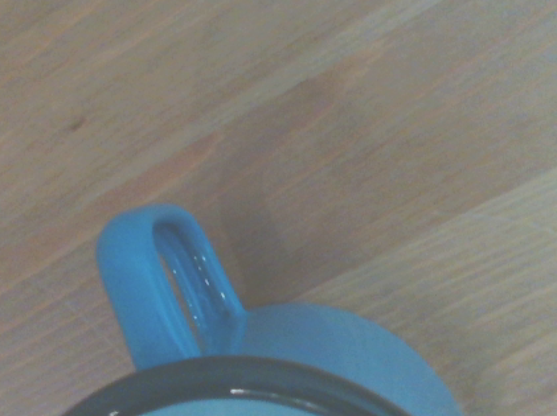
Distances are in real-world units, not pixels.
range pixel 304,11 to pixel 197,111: 3.6 centimeters.
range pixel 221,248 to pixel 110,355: 4.1 centimeters.
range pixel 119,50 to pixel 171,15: 1.6 centimeters.
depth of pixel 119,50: 20.2 centimeters.
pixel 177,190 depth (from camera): 20.3 centimeters.
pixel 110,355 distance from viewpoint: 20.8 centimeters.
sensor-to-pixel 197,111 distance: 20.0 centimeters.
